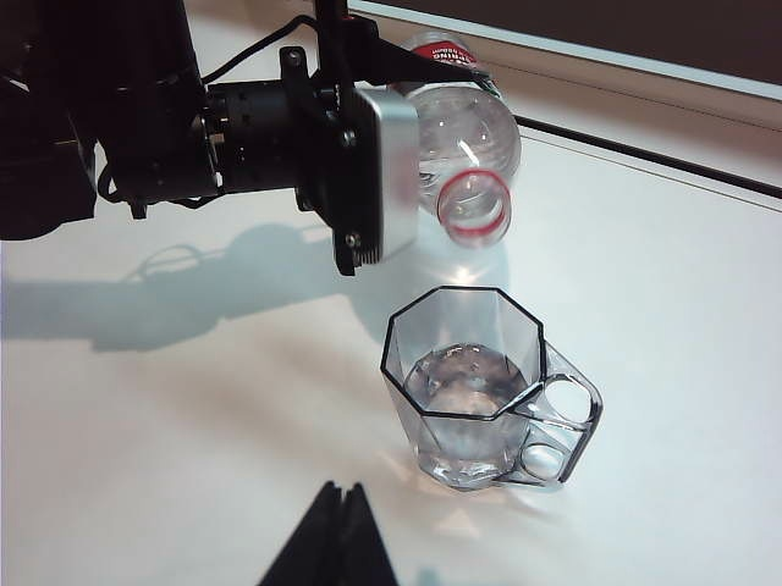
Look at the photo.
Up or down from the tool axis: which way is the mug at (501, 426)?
down
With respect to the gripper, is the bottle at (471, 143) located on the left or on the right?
right
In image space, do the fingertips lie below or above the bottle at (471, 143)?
Below
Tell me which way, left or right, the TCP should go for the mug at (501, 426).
right
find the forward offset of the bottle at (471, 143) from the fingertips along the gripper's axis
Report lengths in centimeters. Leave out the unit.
19.1
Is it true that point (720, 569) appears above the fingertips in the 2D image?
No
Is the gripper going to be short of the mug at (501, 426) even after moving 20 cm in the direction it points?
No
